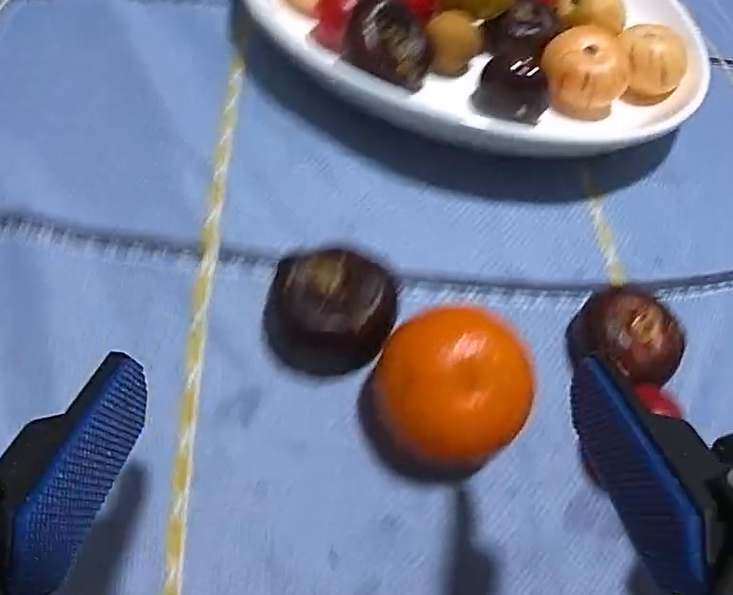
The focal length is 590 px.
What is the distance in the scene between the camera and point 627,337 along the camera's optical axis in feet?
0.598

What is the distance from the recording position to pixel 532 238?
0.225 metres

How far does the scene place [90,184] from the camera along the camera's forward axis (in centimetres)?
21.0

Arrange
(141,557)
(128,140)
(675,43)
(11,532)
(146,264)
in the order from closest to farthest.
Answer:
(11,532) < (141,557) < (146,264) < (128,140) < (675,43)

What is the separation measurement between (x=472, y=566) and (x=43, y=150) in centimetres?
22.4

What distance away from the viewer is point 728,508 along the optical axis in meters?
0.069

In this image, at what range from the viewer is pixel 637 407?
9.4cm

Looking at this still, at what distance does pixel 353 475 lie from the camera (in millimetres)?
171

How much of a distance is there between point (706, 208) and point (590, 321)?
11.7 cm

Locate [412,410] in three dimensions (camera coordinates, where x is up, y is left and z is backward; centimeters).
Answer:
(-3.0, -1.2, -15.2)

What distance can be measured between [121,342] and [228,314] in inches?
1.48

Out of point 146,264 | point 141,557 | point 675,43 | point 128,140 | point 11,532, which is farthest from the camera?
point 675,43

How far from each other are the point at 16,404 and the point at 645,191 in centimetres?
26.9

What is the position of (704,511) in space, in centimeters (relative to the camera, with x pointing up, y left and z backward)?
(-3.2, -4.8, -7.0)

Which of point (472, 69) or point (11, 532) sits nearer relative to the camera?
point (11, 532)

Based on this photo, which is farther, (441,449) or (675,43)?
(675,43)

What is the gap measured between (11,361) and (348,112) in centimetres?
17.0

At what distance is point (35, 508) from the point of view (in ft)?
0.236

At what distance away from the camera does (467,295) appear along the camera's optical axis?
208mm

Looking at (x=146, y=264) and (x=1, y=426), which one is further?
(x=146, y=264)

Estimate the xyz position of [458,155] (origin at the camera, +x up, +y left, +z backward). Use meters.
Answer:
(0.060, -0.039, -0.242)

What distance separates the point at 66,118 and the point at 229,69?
3.15 inches

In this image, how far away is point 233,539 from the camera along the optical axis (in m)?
0.157
